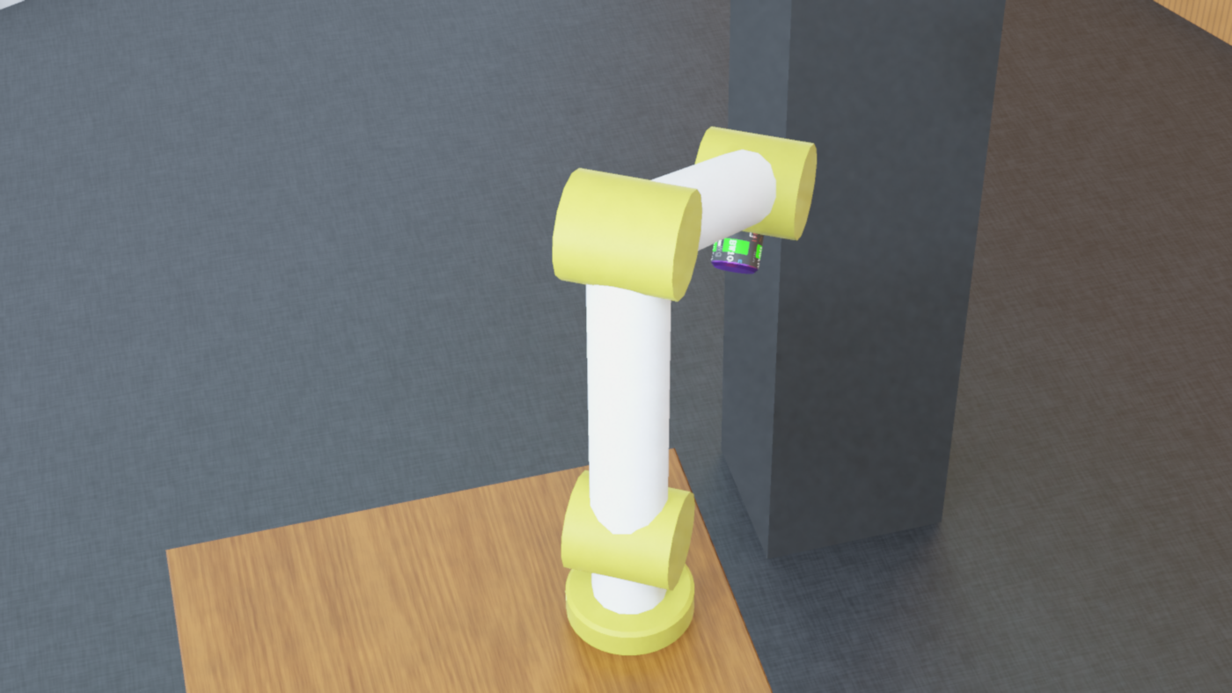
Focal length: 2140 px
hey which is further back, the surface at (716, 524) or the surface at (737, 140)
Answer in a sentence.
Checking the surface at (716, 524) against the surface at (737, 140), the farther from the camera turns out to be the surface at (716, 524).
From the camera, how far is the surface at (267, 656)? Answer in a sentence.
Relative to the camera, the surface at (267, 656) sits at a depth of 2.15 metres.
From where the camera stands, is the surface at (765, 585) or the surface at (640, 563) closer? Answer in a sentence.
Weighing the surface at (765, 585) against the surface at (640, 563) for camera distance, the nearer is the surface at (640, 563).
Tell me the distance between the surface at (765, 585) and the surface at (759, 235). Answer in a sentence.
The real-world distance between the surface at (765, 585) and the surface at (759, 235) is approximately 1.19 metres.
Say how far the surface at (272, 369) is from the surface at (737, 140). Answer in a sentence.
distance from the surface at (272, 369) to the surface at (737, 140) is roughly 1.85 metres
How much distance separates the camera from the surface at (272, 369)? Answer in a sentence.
The surface at (272, 369) appears at a camera distance of 3.84 metres.
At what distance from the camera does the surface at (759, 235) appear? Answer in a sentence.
The camera's distance to the surface at (759, 235) comes out to 2.37 metres.
